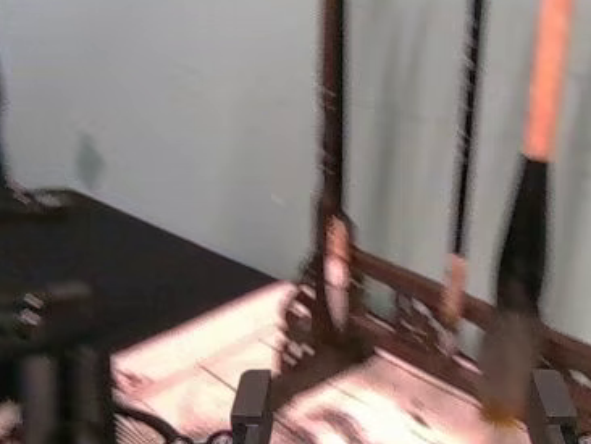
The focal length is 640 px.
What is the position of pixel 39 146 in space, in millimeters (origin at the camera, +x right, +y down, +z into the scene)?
(-427, -129, 1120)

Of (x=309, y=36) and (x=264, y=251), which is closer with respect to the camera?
(x=309, y=36)

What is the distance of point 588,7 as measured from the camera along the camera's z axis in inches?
14.83

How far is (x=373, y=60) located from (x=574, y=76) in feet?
0.582

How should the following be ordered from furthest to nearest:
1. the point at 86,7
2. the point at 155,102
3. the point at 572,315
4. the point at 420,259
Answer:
the point at 86,7, the point at 155,102, the point at 420,259, the point at 572,315

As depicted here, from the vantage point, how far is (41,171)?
1.145m

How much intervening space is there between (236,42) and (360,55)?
174 millimetres

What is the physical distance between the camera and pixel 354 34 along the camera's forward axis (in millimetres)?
532

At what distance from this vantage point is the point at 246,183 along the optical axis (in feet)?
2.335

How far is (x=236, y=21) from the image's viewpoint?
2.115 feet

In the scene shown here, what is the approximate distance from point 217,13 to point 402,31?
25.0 centimetres

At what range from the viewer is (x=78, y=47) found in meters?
0.917

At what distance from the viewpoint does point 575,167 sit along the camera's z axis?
0.412 m

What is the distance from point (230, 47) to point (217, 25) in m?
0.028

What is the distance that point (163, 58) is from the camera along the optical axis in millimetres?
764

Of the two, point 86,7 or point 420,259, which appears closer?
point 420,259

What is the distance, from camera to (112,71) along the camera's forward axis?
2.835ft

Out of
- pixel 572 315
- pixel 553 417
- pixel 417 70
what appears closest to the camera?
pixel 553 417

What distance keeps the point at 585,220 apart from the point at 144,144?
59.3 cm

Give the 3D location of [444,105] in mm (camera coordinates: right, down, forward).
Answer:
(116, -90, 480)

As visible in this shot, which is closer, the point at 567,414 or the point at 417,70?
the point at 567,414

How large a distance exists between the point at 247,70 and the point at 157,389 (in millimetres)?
319

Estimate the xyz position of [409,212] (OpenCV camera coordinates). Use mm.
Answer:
(99, -8, 544)
